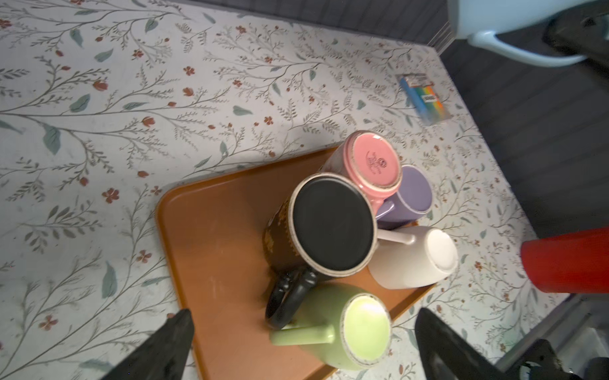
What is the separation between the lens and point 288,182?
13.78 inches

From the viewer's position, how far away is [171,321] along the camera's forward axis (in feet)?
0.27

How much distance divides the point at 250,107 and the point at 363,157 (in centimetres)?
21.5

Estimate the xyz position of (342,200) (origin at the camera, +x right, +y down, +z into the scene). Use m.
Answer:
(0.041, 0.011, 0.241)

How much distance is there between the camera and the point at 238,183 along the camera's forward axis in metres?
0.32

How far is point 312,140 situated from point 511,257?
49.6 cm

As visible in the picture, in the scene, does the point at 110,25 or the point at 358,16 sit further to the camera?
the point at 358,16

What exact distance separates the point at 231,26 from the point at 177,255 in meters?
0.40

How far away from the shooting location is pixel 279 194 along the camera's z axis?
0.34 m

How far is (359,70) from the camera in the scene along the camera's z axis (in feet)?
1.73

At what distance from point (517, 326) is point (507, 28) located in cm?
49.2

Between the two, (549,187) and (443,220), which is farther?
(549,187)

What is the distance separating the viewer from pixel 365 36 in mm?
587

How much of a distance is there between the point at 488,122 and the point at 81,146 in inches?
34.54

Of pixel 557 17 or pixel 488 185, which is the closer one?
pixel 557 17

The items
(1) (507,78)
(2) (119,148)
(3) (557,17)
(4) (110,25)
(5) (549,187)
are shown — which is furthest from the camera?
(1) (507,78)

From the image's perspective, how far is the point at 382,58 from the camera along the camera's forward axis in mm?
579

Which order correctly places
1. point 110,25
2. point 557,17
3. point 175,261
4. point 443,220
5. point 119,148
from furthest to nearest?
point 443,220
point 110,25
point 119,148
point 175,261
point 557,17

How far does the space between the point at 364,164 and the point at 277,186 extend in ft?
0.45

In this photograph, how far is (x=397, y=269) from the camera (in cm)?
30.4

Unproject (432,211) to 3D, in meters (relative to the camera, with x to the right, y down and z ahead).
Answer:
(0.256, 0.040, 0.449)

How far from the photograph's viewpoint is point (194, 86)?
0.35 m

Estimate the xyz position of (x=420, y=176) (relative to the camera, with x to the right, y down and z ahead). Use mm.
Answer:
(175, -19, 339)
